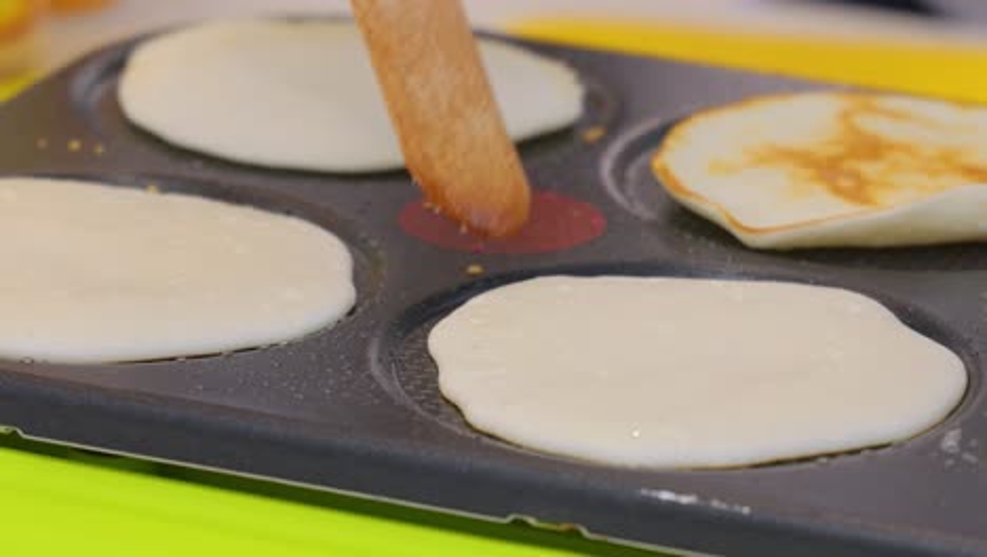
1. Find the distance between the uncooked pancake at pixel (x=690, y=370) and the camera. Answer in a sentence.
In camera coordinates, the uncooked pancake at pixel (x=690, y=370) has a depth of 0.526 meters.
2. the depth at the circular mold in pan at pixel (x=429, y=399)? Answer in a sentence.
The distance between the lens and the circular mold in pan at pixel (x=429, y=399) is 0.526 meters.
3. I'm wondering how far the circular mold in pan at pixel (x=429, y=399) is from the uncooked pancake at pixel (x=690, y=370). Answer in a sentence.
A straight line from the uncooked pancake at pixel (x=690, y=370) to the circular mold in pan at pixel (x=429, y=399) would be 0.049 meters long.
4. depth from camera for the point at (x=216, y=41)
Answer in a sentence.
The camera sees the point at (x=216, y=41) at a depth of 0.689 meters.
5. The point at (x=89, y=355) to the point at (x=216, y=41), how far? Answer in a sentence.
The distance from the point at (x=89, y=355) to the point at (x=216, y=41) is 0.178 meters.
